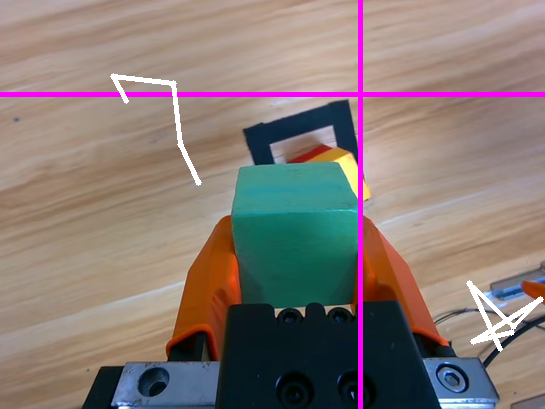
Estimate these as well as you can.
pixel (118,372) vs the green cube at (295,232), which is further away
the green cube at (295,232)
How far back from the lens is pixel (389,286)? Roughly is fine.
10 cm
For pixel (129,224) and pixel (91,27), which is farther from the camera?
pixel (129,224)
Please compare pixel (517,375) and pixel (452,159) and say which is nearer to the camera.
pixel (452,159)
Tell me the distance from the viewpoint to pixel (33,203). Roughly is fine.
31 cm
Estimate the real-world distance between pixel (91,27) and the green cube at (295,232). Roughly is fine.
28 cm
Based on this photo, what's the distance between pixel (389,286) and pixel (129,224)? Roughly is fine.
29 cm
